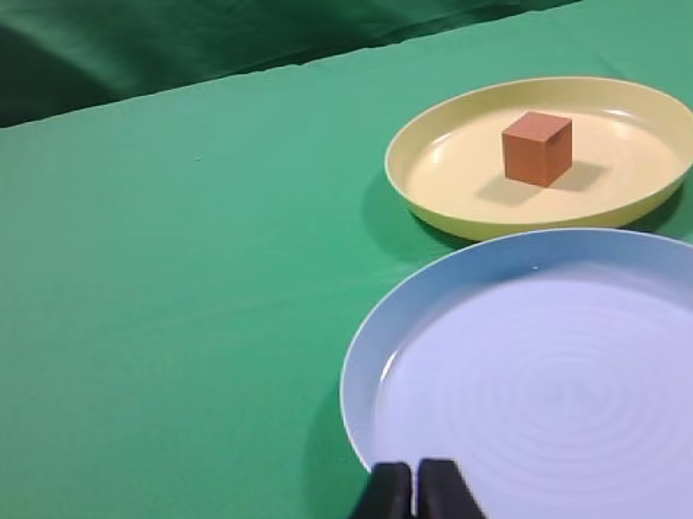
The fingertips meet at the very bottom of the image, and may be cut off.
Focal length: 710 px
**Question:** Robot, how far forward along the approach axis is the cube block from your fingertips, in mm? Answer in JSON.
**Answer:** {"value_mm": 352}

**Question:** distance from camera to the yellow plate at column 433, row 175, in mm? Answer in JSON.
**Answer:** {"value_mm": 489}

**Question:** For a straight-on approach to the cube block, what lateral and vertical repositioning does the gripper need first, in mm? Answer in JSON. Count right and up as positive.
**Answer:** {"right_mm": 78, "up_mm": 16}

